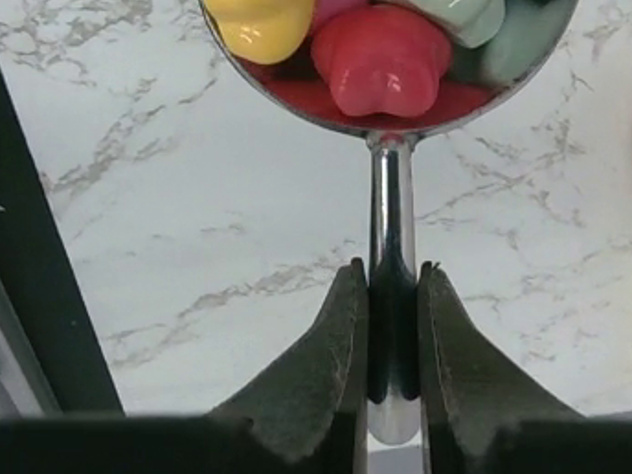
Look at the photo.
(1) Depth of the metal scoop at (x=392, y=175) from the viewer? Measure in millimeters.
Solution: Maybe 115 mm.
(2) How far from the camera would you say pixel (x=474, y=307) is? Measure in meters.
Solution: Depth: 0.389 m.
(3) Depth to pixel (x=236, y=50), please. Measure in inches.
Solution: That's 4.1 in.
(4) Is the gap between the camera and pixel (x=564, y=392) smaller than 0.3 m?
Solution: No.
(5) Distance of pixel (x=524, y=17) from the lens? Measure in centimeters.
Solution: The camera is 10.5 cm from pixel (x=524, y=17).
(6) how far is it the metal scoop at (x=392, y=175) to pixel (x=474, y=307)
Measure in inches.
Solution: My estimate is 11.3 in.
